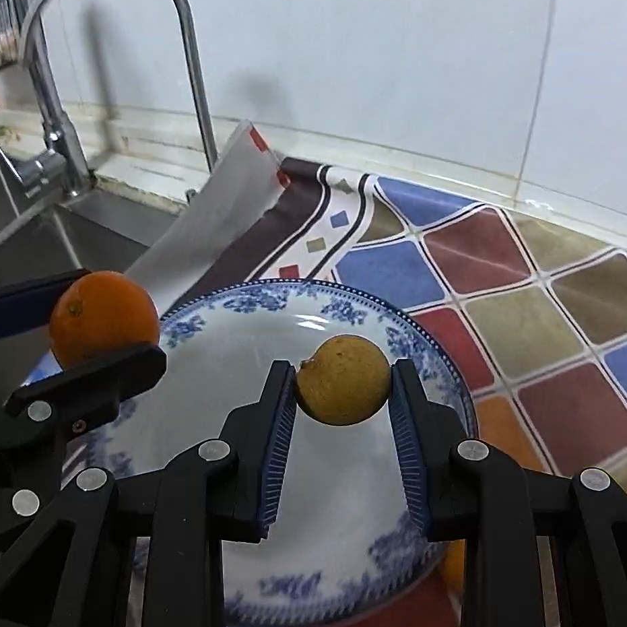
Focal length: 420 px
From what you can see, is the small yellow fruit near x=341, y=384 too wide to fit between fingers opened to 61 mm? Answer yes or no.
No

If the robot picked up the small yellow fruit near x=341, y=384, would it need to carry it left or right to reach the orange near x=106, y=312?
left

